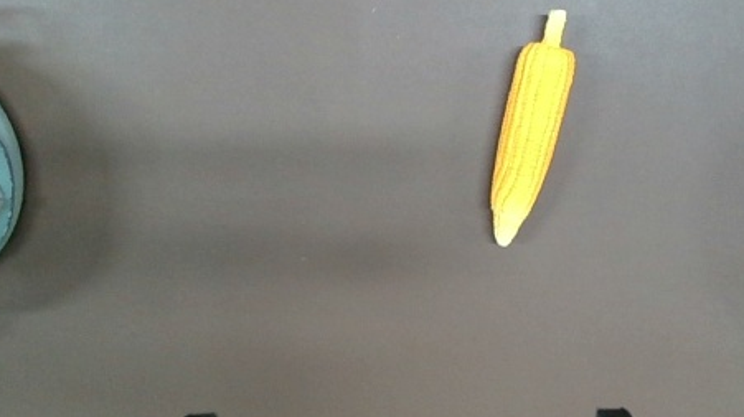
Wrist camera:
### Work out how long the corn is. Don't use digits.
Two hundred eight millimetres

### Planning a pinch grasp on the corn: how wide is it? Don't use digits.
Forty-six millimetres

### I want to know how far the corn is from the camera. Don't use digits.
Five hundred twenty-six millimetres

